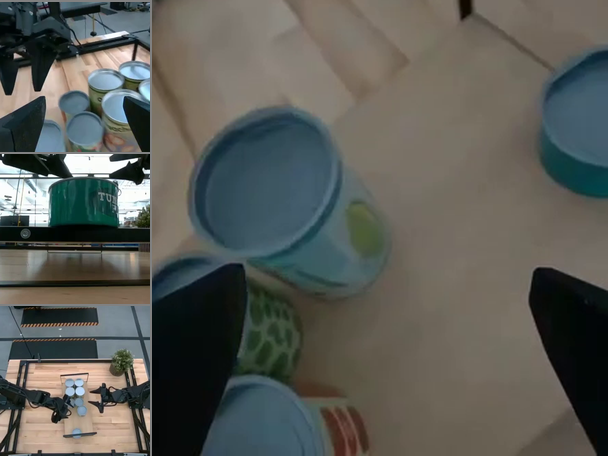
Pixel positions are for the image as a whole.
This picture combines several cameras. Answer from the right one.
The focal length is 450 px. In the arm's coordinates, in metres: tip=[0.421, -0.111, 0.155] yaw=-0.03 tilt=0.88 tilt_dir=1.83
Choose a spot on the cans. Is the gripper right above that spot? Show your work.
Cans: at (281, 196)
Where the gripper would land: (465, 366)
Offset right in the picture ≈ -0.059 m
Offset up in the picture ≈ 0.058 m
Picture right, in the arm's axes = (cos(yaw), sin(yaw)) = (cos(-0.03), sin(-0.03)) = (1.000, -0.030)
Picture up, in the arm's axes = (-sin(yaw), cos(yaw)) = (0.030, 1.000)
Move = offset right × picture right + offset up × picture up = -0.059 × (1.000, -0.030) + 0.058 × (0.030, 1.000) = (-0.057, 0.060) m
Goal = tip + move = (0.421, -0.111) + (-0.057, 0.060) = (0.364, -0.051) m
Length of the move = √((-0.057)² + 0.060²) = 0.083 m
Lined up (within 0.02 m)? 0.083 ≥ 0.02, so no
